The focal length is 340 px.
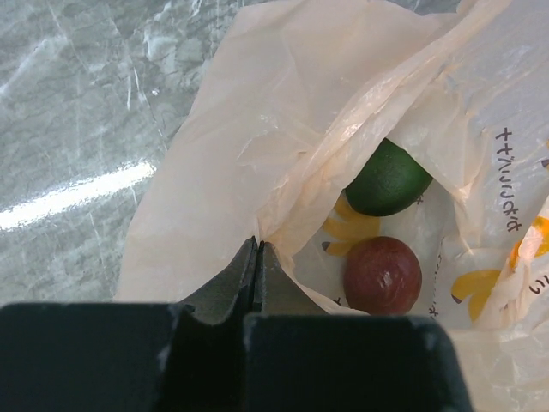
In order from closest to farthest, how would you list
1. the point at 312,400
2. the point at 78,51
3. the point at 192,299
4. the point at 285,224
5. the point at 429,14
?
the point at 312,400 < the point at 192,299 < the point at 285,224 < the point at 78,51 < the point at 429,14

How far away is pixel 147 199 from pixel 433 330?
0.239 metres

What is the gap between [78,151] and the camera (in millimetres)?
237

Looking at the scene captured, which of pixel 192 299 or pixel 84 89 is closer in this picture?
pixel 192 299

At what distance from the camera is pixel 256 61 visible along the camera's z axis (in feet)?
0.815

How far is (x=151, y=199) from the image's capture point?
0.245 metres

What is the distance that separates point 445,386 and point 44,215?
0.882ft

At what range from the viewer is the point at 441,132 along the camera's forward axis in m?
0.237

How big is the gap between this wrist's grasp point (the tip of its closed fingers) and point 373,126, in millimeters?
86

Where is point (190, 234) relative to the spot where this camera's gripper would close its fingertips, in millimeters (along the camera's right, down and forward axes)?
(-53, 1, 90)

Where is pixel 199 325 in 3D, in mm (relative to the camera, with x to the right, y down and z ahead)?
(-9, 15, 42)

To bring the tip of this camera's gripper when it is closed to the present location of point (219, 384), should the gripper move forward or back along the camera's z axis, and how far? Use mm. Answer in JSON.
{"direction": "back", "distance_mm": 90}

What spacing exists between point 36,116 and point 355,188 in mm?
230

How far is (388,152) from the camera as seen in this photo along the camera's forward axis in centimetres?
23.7

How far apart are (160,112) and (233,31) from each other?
84 millimetres

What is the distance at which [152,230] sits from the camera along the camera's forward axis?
24.2cm

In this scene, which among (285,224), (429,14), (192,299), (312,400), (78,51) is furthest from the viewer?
(429,14)

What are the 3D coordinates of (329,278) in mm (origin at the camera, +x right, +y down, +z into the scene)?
(46, 57, 273)

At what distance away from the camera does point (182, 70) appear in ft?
0.825

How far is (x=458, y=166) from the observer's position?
0.239 meters

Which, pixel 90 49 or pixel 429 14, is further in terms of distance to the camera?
pixel 429 14

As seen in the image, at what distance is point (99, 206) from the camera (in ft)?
0.788

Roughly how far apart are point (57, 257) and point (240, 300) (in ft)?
0.691

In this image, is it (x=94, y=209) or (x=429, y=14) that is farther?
(x=429, y=14)

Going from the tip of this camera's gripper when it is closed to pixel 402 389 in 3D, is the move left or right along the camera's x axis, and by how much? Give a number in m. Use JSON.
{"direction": "right", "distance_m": 0.017}

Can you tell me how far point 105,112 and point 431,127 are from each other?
233 millimetres

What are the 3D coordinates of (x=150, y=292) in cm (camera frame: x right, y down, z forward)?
(-8.8, 6.1, 24.1)
